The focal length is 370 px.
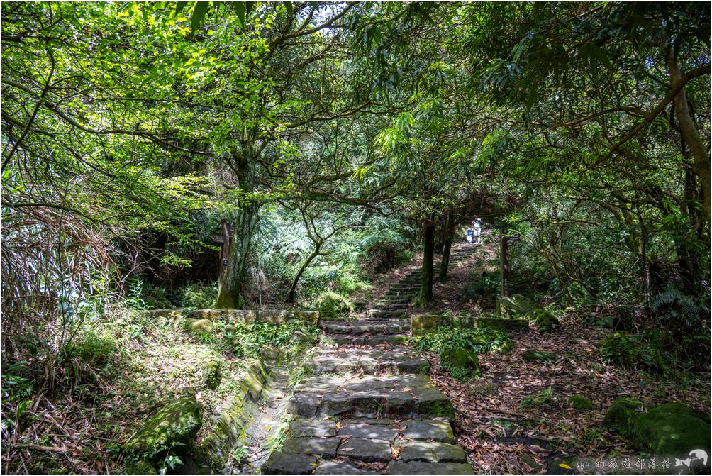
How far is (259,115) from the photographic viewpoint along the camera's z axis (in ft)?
18.7

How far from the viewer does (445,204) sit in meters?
8.72

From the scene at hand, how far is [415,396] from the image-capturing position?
13.4 ft

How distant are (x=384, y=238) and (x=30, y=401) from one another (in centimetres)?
1003

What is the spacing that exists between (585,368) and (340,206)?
24.8ft

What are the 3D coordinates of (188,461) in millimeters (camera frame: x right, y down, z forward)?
(-1261, 1680, 2818)

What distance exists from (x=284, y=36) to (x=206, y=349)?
5057 mm

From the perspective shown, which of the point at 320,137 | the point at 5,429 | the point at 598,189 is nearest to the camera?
the point at 5,429

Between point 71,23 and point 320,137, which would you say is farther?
point 320,137

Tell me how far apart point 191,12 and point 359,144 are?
16.1 feet

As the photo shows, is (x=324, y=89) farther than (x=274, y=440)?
Yes

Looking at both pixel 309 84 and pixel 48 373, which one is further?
pixel 309 84

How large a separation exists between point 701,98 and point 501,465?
551cm

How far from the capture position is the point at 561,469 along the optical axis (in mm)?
3027

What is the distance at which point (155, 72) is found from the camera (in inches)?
128

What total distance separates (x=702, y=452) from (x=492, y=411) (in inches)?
67.2

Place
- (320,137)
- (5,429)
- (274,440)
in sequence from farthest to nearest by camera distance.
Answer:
(320,137)
(274,440)
(5,429)

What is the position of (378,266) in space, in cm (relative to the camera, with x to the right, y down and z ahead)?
(86, 109, 1447)

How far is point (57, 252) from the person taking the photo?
8.86ft

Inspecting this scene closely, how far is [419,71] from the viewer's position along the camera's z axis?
425 cm

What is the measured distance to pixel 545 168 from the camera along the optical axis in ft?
15.9

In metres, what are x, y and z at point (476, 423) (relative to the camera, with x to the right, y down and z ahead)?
(1.24, 1.90, 3.85)

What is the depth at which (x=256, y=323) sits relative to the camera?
258 inches
